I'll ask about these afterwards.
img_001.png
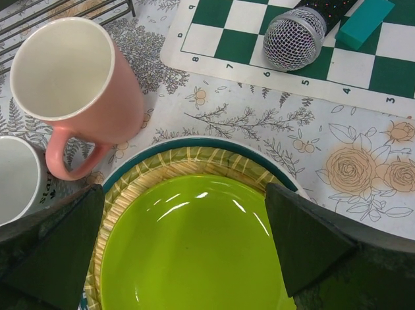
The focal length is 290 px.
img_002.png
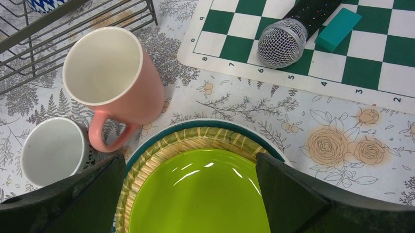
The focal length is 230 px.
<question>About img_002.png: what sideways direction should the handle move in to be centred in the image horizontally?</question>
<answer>Right.</answer>
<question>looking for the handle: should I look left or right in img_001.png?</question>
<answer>Left.</answer>
